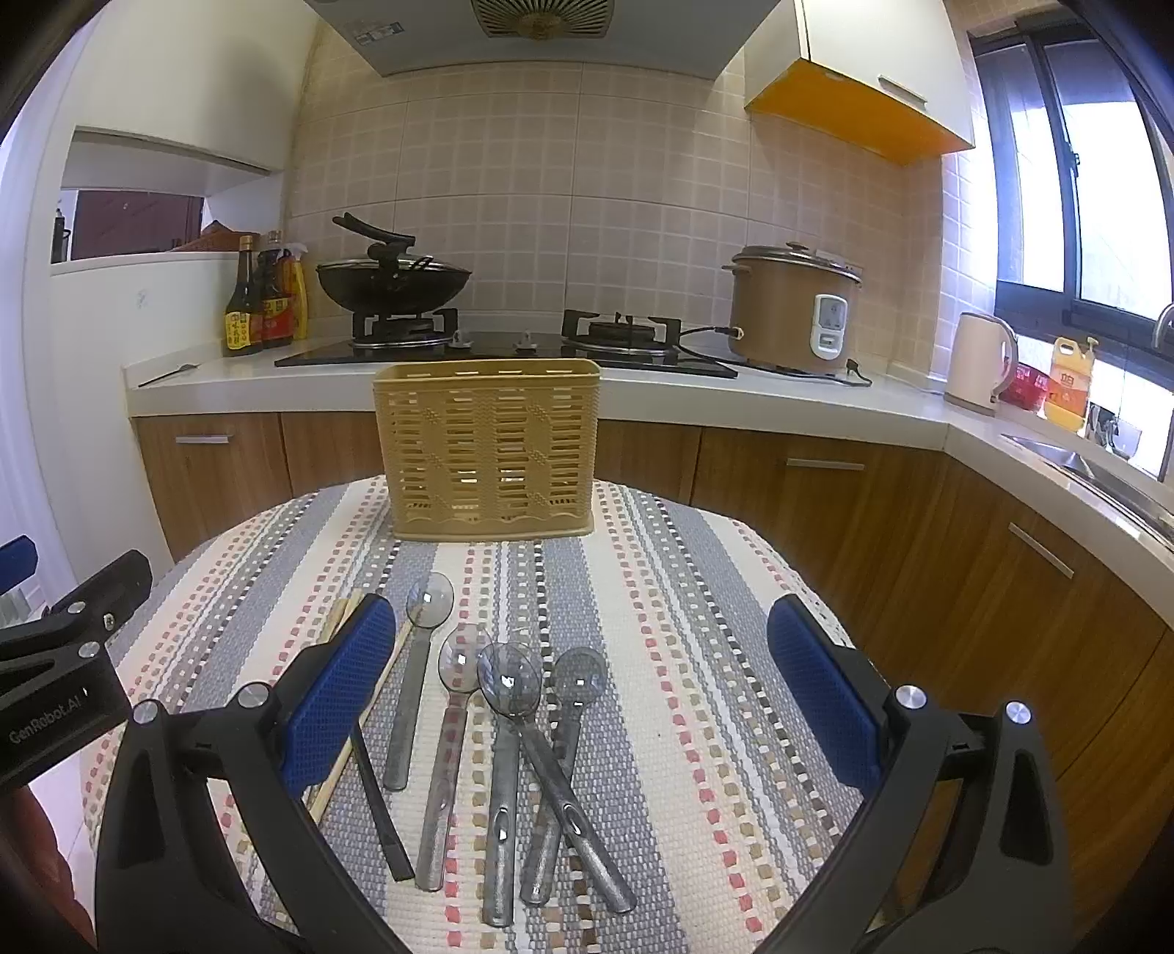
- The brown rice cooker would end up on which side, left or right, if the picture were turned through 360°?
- Right
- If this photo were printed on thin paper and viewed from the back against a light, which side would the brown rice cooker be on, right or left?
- Left
